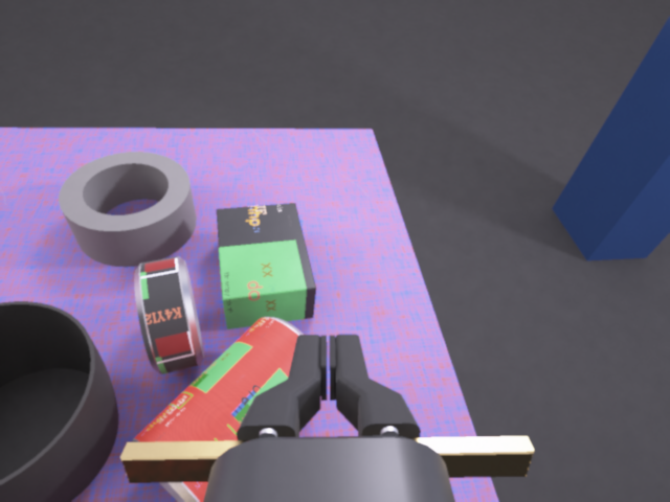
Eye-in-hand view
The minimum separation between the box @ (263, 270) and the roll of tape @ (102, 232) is 3 cm.
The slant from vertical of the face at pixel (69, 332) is 2 deg.
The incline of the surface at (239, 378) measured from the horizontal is 1 deg.
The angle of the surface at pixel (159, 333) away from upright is 39 deg.
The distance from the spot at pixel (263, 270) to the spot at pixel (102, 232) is 15 cm.
